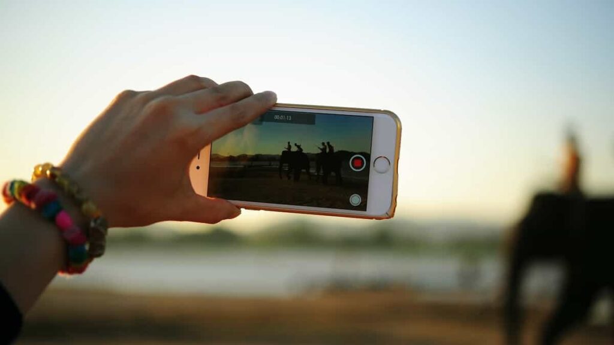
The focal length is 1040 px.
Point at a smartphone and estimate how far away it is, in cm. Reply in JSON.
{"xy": [306, 162], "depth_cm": 76.2}
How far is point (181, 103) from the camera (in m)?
0.573
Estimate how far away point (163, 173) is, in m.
0.567
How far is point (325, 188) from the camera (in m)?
0.764
